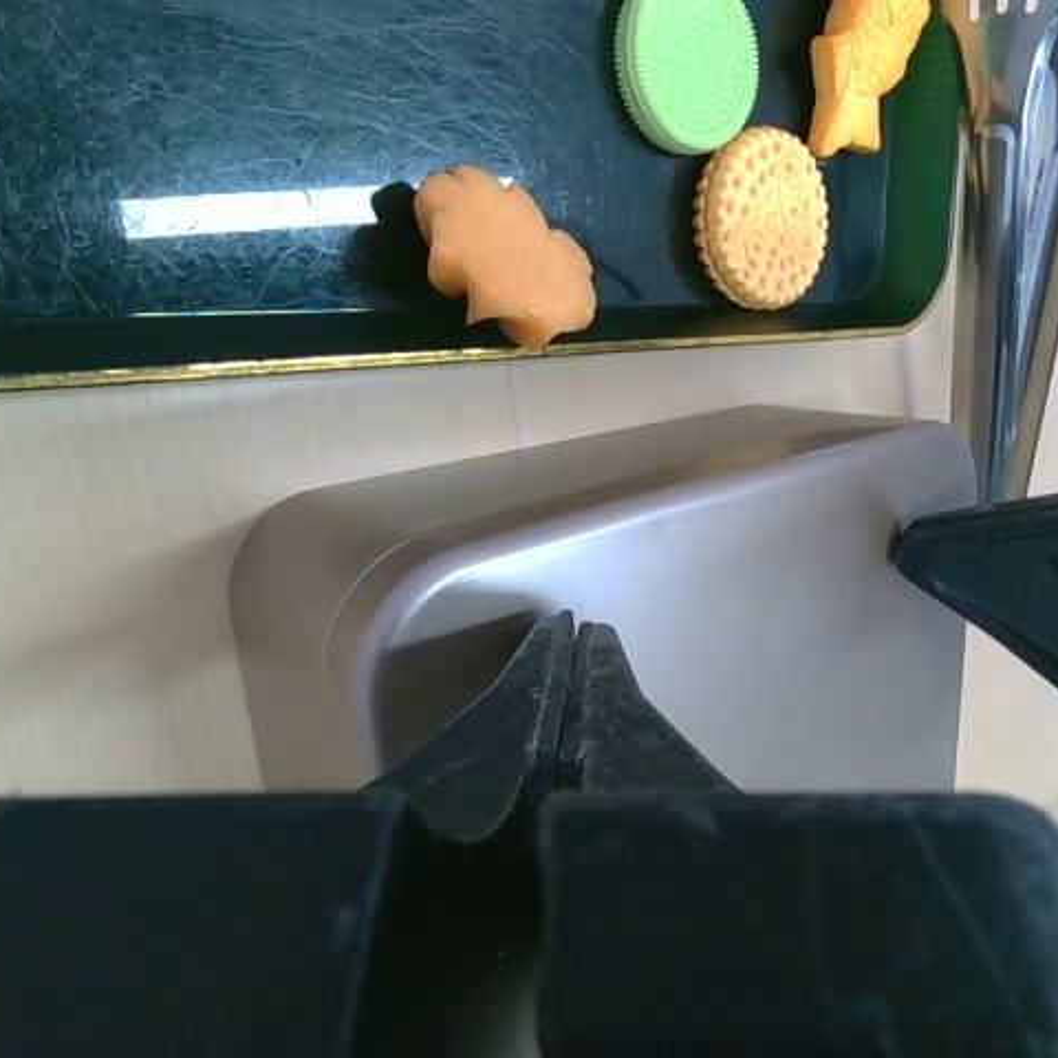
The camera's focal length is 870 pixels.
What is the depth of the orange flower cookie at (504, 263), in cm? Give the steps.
Real size ~ 4.2 cm
Opposite edges: (423, 182), (572, 332)
Apparent size = sqrt((572 - 423)**2 + (332 - 182)**2) = 211 px
Depth = focal length * real size / apparent size = 870 * 4.2 / 211 = 17.3 cm
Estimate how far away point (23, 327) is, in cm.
14.6
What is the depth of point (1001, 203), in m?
0.281
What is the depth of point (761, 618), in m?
0.189
